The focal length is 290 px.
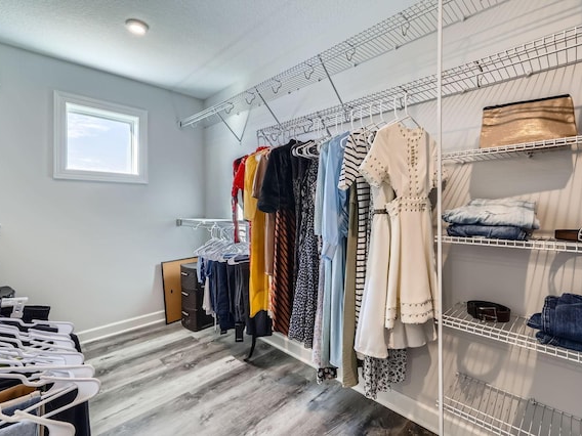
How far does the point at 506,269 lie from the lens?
4.48 ft

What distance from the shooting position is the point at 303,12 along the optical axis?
72.2 inches

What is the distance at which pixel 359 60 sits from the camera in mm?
1892

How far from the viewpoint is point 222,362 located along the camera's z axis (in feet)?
7.26

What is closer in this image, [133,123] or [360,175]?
[360,175]

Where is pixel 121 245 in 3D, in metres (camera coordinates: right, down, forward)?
(-1.63, 0.26, 2.73)

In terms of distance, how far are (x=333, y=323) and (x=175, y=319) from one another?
2193 mm

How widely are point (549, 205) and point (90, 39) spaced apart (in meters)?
2.93

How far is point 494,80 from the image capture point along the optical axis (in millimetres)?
1374

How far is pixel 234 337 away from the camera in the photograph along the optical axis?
2.64 m

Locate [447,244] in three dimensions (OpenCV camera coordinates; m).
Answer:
(0.81, 0.14, 1.55)

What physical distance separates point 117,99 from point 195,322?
2223 millimetres

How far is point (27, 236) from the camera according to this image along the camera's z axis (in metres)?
2.23

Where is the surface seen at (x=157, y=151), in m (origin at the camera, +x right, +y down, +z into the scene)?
(-1.38, -0.68, 2.94)

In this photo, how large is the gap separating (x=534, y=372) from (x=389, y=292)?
72 cm

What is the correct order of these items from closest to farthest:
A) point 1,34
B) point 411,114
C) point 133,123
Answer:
point 411,114 < point 1,34 < point 133,123

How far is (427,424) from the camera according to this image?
5.25ft

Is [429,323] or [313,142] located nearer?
[429,323]

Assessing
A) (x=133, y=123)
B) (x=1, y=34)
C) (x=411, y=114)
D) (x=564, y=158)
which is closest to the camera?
(x=564, y=158)

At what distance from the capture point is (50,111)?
231 cm

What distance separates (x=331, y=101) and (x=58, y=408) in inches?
81.4

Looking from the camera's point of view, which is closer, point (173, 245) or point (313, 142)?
point (313, 142)

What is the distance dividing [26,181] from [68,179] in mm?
273
